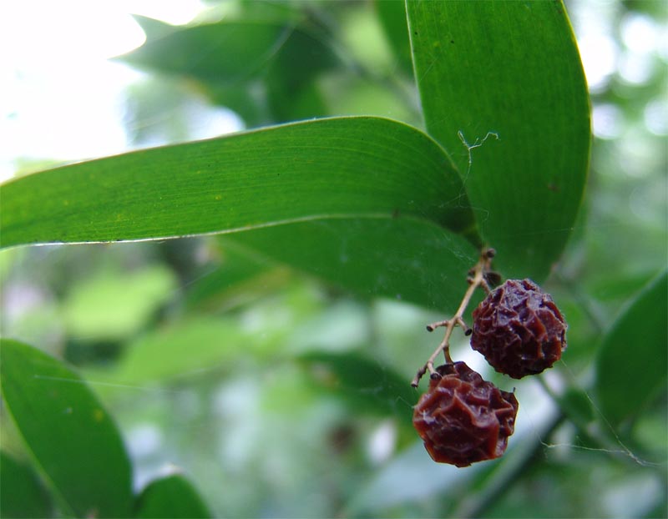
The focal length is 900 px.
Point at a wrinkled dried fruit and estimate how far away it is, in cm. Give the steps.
Location: (464, 416)
Opposite edges: (427, 390), (505, 446)
Size in the image = √((505 − 427)² + (446 − 390)²) = 96 px
True size ≈ 1.2 cm
Distance = focal length × true size ÷ size in the image = 900 × 1.2 ÷ 96 = 11.2 cm
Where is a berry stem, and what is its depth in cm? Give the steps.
Location: (457, 317)
Opposite edges: (416, 385), (493, 249)
Size in the image = √((493 − 416)² + (385 − 249)²) = 156 px
True size ≈ 2.2 cm
Distance = focal length × true size ÷ size in the image = 900 × 2.2 ÷ 156 = 12.7 cm
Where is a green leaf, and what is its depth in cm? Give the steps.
Location: (373, 257)
Opposite edges: (225, 237), (466, 272)
Size in the image = √((466 − 225)² + (272 − 237)²) = 244 px
True size ≈ 3.9 cm
Distance = focal length × true size ÷ size in the image = 900 × 3.9 ÷ 244 = 14.4 cm
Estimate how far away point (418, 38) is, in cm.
11.6
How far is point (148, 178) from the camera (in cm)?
11.4
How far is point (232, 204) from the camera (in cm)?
12.0
